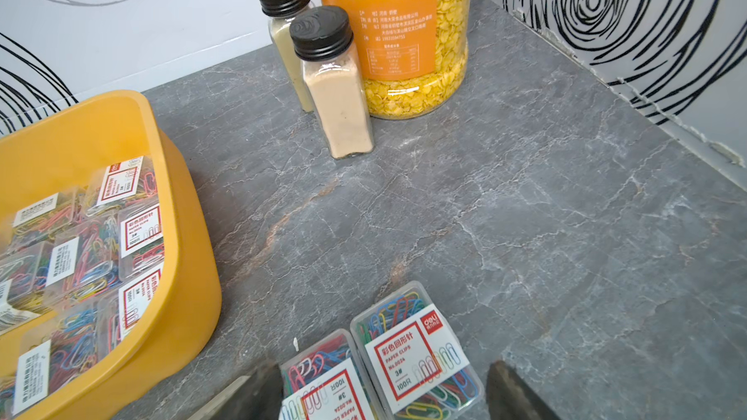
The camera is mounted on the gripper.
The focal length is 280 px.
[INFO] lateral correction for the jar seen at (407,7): right
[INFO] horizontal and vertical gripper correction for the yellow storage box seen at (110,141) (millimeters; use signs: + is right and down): -262, -29
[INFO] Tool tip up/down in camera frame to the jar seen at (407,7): up
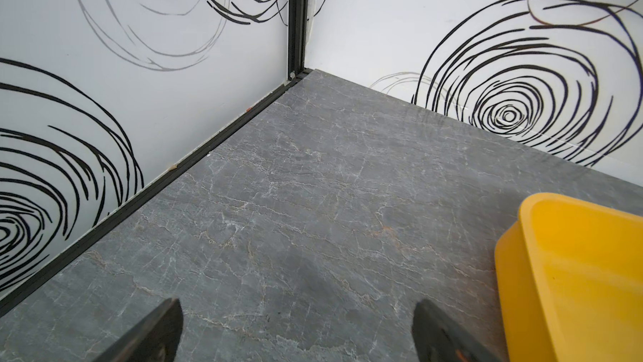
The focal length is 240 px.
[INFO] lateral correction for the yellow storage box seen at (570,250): right
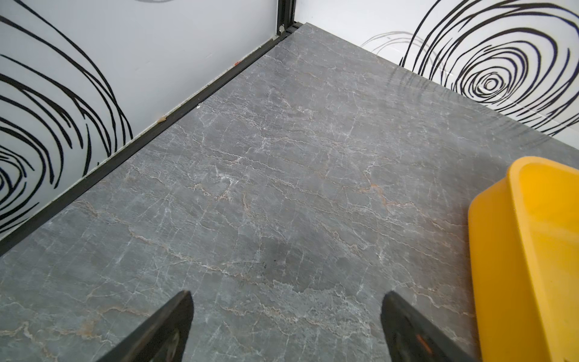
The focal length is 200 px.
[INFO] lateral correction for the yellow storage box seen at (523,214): right
